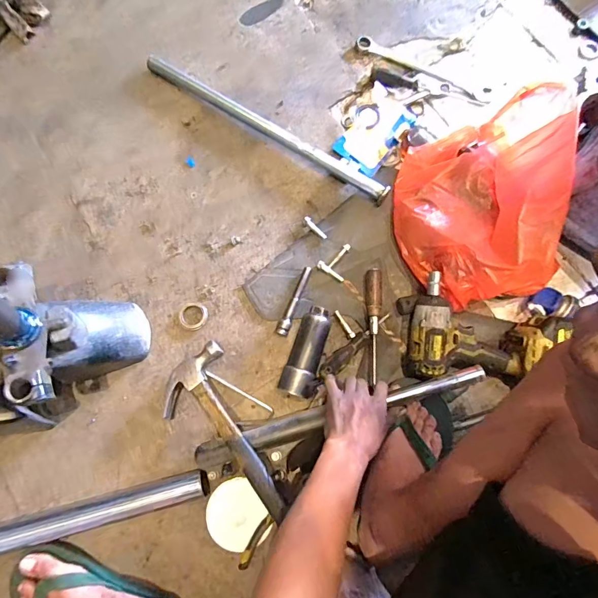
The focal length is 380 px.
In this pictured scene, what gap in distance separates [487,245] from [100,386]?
676 mm

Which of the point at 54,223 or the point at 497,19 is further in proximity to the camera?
the point at 497,19

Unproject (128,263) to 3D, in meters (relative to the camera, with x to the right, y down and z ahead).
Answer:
(-0.305, -0.063, 0.686)

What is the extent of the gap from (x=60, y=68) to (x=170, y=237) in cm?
44.6

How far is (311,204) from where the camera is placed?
2.363 ft

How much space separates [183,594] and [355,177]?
726 mm

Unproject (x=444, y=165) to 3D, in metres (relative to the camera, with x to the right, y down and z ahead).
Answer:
(0.256, -0.234, 0.671)

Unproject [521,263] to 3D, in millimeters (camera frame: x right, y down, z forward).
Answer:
(316, -50, 544)

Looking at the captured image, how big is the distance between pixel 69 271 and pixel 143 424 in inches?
11.91

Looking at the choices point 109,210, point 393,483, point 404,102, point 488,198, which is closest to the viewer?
point 393,483

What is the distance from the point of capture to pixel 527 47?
823 millimetres

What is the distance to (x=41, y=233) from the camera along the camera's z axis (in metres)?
0.70

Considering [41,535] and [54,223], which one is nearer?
[41,535]

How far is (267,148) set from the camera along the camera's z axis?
2.429 ft

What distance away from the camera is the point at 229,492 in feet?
1.95

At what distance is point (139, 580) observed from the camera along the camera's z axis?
567 millimetres

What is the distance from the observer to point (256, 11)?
2.670 feet

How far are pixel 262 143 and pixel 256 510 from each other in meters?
0.65

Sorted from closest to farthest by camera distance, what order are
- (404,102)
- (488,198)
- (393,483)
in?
1. (393,483)
2. (488,198)
3. (404,102)

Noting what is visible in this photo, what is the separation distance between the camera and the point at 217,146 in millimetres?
743

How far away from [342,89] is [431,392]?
24.12 inches

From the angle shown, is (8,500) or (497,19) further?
(497,19)

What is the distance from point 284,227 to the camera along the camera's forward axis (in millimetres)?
708
